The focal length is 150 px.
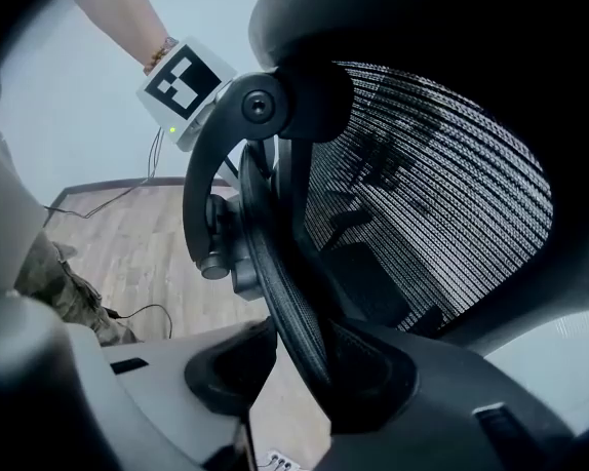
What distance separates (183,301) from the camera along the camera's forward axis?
0.759 m

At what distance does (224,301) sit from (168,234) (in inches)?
27.33

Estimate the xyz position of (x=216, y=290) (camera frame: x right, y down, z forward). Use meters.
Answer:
(-0.487, 0.340, 0.872)

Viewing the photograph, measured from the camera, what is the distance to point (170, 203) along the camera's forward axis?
121.4 centimetres

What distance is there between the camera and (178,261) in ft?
2.978

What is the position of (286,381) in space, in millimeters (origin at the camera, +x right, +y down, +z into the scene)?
(-47, 768, 633)

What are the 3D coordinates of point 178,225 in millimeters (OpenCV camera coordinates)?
(-942, -86, 1093)

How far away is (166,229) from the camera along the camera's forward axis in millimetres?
1030

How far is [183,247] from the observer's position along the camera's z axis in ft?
3.230

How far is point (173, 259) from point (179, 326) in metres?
0.457

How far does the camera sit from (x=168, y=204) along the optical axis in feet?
3.921

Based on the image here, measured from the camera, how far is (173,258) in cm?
91.0

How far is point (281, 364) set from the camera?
69.0cm

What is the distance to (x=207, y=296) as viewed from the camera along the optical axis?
2.732 ft
